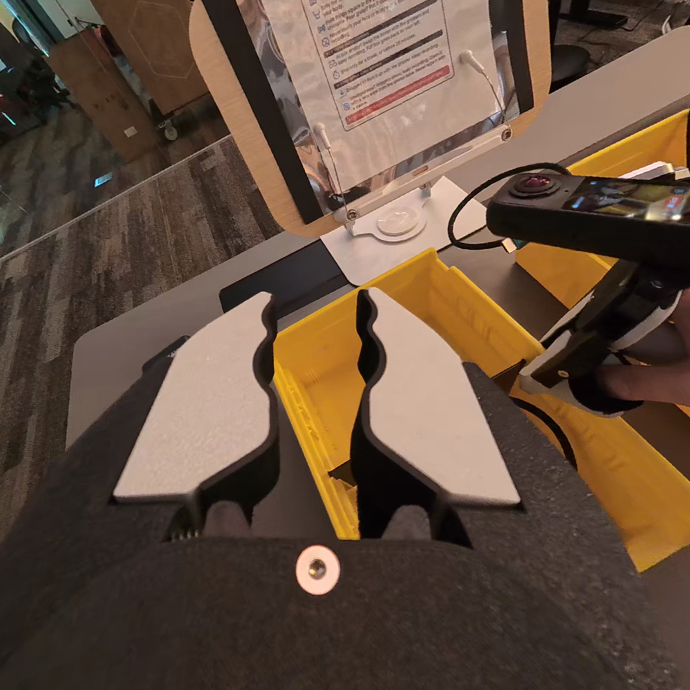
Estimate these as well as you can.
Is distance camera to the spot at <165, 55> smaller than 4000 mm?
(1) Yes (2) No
(1)
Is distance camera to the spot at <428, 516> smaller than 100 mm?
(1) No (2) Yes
(2)
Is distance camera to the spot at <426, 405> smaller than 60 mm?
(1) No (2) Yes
(1)
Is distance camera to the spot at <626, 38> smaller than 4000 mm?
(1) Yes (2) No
(1)
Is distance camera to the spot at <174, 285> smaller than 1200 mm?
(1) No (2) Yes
(1)
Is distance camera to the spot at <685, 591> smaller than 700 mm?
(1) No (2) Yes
(2)
